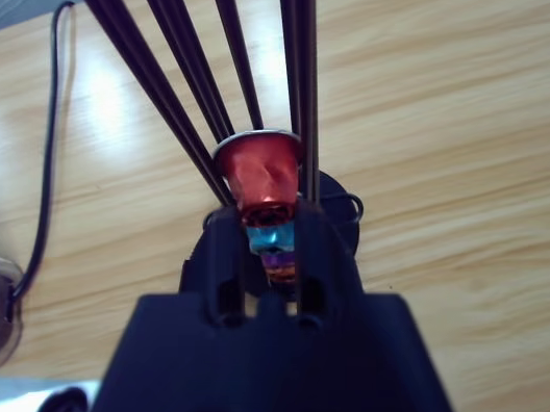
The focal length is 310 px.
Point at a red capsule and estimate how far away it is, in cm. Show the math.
Pixel: (257, 160)
Edge pixels: (257, 130), (257, 226)
Size in the image = 226 - 130 = 96 px
Real size ≈ 3.4 cm
Distance = focal length · real size / size in the image = 310 · 3.4 / 96 = 11.0 cm
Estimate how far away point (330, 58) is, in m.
0.298
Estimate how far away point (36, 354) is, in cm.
22.9
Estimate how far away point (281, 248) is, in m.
0.128
